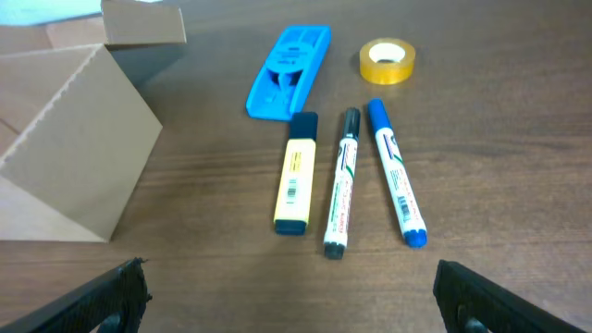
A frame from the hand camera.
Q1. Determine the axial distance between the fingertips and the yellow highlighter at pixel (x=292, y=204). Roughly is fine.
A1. About 12 centimeters

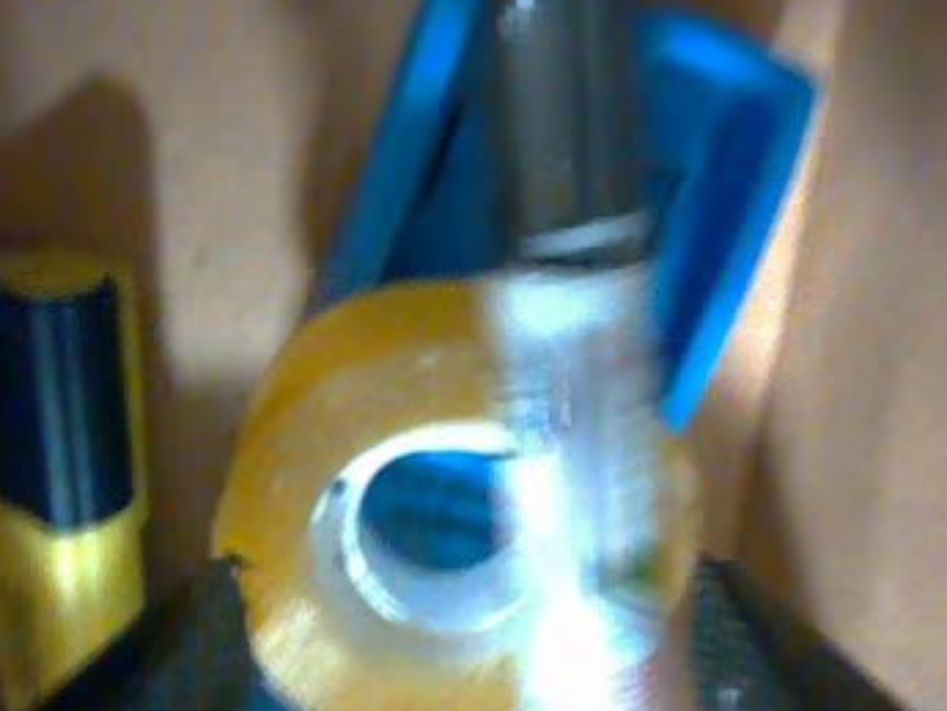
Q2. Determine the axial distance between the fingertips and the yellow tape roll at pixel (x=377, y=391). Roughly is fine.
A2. About 1 centimeter

